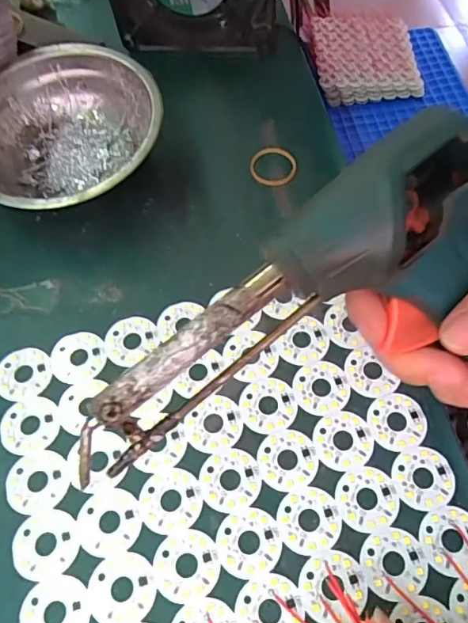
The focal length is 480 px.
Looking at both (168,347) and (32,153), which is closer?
(168,347)

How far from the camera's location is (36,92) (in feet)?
1.16

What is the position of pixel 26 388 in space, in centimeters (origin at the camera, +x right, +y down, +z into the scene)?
(-11.3, 4.3, 27.3)

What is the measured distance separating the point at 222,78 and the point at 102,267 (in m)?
0.19

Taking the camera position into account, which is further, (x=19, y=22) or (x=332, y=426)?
(x=19, y=22)

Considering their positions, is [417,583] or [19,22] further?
[19,22]

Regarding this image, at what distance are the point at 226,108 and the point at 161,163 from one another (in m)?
0.07

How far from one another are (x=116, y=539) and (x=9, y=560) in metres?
0.05

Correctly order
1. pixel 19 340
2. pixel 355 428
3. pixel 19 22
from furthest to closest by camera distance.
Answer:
1. pixel 19 22
2. pixel 19 340
3. pixel 355 428

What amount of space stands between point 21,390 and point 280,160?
0.22 meters

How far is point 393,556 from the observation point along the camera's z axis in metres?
0.22

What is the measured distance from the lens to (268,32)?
1.266ft

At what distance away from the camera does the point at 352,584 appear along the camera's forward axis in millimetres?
214

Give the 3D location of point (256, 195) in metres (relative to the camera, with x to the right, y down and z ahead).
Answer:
(0.017, -0.078, 0.334)

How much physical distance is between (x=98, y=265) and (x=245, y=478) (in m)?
0.16

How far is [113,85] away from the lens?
348 millimetres

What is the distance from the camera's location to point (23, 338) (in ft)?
0.95

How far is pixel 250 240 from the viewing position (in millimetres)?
313

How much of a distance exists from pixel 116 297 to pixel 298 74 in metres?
0.24

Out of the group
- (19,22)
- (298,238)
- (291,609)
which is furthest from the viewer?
(19,22)

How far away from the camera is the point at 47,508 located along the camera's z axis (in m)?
0.24

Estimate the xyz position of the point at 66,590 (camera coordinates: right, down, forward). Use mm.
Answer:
(-77, 130, 223)

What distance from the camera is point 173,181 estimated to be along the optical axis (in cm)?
33.9
